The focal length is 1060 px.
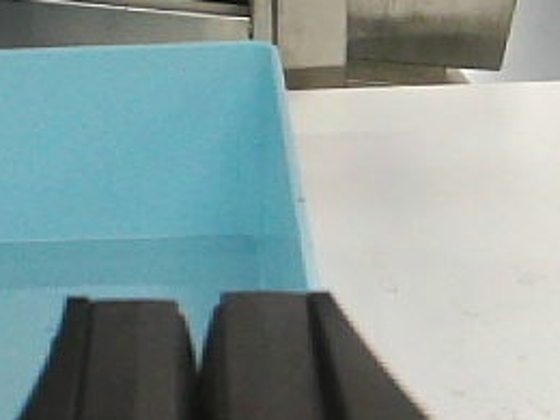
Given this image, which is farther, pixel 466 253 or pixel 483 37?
pixel 483 37

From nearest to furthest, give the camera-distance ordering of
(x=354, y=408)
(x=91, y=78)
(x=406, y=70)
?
(x=354, y=408)
(x=91, y=78)
(x=406, y=70)

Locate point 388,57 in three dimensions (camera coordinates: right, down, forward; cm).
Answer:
(7.7, -10.9, 75.9)

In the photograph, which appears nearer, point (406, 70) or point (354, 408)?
point (354, 408)

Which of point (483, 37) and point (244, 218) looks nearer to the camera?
point (244, 218)

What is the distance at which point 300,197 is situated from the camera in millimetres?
399

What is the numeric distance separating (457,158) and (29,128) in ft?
0.814

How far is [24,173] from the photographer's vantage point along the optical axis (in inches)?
19.75

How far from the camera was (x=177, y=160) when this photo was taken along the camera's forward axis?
515 mm

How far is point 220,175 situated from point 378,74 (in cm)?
26.9

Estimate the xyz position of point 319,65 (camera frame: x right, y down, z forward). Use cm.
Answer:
(2.8, -9.9, 73.1)

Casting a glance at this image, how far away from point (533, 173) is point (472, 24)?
19.6cm

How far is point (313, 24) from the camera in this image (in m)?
0.715

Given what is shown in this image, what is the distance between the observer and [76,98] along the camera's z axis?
1.631 feet

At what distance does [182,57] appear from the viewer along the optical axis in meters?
0.503

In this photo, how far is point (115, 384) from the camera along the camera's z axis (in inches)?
3.79

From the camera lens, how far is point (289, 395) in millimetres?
96

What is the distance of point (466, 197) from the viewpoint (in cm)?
57.5

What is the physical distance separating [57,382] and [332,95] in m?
0.607

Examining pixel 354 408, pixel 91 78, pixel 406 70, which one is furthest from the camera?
pixel 406 70

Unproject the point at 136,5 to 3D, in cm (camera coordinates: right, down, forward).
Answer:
(-9.7, -13.8, 70.5)

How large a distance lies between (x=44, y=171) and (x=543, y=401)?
0.241m

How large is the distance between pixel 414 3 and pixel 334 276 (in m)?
0.297
